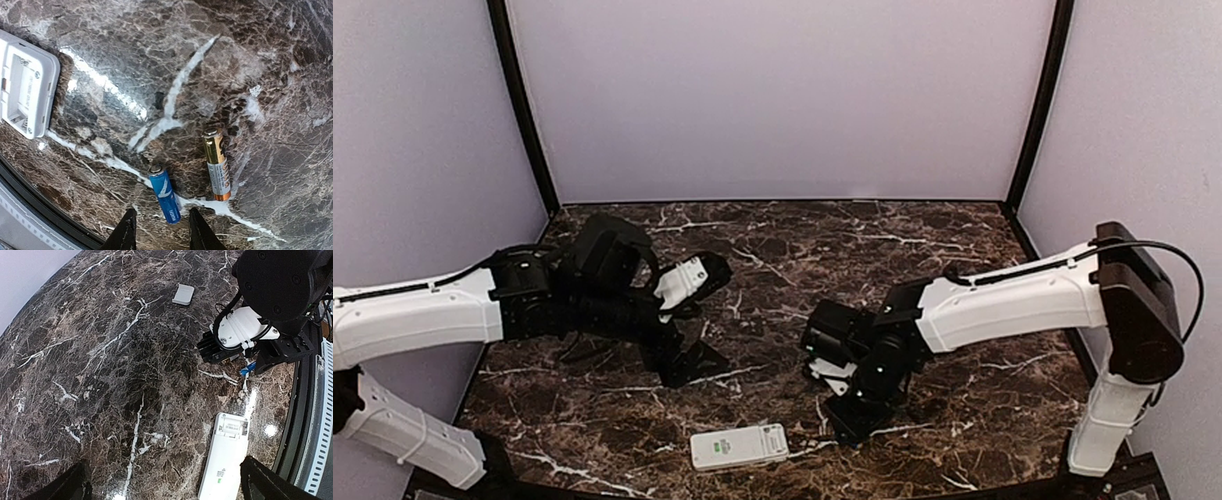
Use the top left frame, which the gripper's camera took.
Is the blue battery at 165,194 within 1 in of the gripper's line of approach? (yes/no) Yes
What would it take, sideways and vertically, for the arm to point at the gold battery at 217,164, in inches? You'd go 1.0 in right and 1.4 in up.
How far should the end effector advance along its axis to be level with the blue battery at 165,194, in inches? I'd say 0.3 in.
